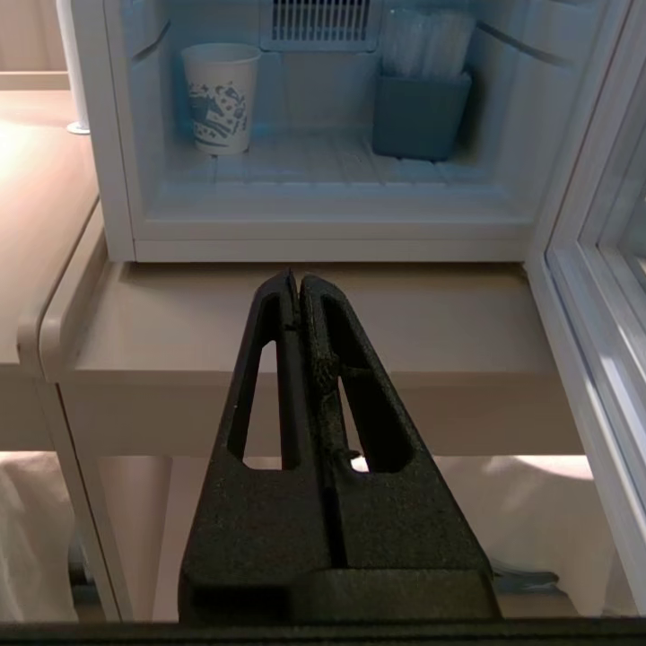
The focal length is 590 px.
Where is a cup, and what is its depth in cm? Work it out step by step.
Location: (222, 64)
Edges: (221, 43), (221, 154)
Apparent size = 154 - 43 = 111 px
Actual size ~ 9.8 cm
Distance from the camera = focal length * actual size / apparent size = 590 * 9.8 / 111 = 52.1 cm
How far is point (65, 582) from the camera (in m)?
0.733
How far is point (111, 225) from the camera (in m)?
0.465
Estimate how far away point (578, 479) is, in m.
0.635
